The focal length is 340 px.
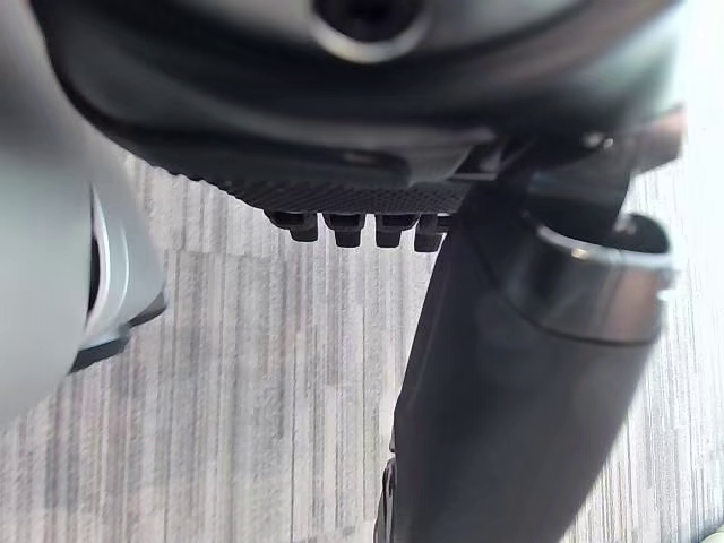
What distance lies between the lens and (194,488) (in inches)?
19.13

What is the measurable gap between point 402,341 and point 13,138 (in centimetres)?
58.9

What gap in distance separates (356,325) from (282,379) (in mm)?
156

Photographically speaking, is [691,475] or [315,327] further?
[691,475]

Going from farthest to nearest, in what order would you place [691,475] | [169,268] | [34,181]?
[691,475]
[169,268]
[34,181]

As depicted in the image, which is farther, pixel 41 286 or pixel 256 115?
pixel 41 286

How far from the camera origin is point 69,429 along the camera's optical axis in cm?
42.7

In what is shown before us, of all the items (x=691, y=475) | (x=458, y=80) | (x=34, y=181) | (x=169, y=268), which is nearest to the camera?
(x=458, y=80)

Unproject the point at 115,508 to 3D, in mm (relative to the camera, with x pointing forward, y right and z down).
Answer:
(444, -343, 288)

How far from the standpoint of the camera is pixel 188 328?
0.492m

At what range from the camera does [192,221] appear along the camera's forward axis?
50.0 centimetres

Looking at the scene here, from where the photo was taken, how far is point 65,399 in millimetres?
427

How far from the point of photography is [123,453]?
0.451 m

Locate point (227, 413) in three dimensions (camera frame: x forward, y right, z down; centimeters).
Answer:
(51.1, -22.2, 18.5)

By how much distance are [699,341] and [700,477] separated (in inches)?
18.46

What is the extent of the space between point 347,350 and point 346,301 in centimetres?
8.7

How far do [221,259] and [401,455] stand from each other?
1.700 feet

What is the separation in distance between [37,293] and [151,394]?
0.427m

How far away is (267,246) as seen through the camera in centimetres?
54.7

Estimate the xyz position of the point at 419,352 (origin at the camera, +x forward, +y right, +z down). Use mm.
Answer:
(60, 8, 11)

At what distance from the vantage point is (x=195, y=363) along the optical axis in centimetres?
49.4

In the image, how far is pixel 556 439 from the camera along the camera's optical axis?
0.048 meters

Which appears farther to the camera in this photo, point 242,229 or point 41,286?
point 242,229
